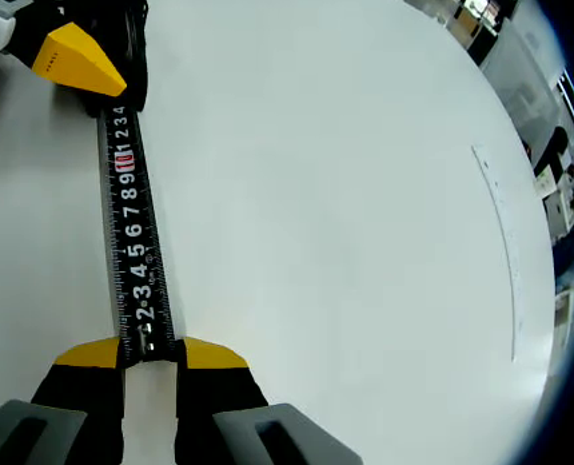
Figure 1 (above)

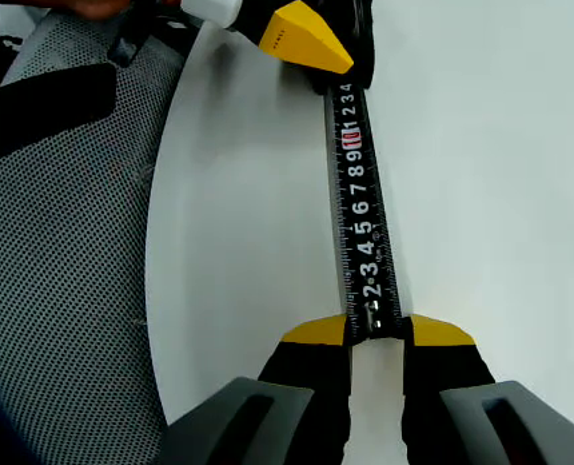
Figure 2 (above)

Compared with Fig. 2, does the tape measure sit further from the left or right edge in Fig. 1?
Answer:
right
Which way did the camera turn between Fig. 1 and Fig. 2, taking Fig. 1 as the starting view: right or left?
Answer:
left
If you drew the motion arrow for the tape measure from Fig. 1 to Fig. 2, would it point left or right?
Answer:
right
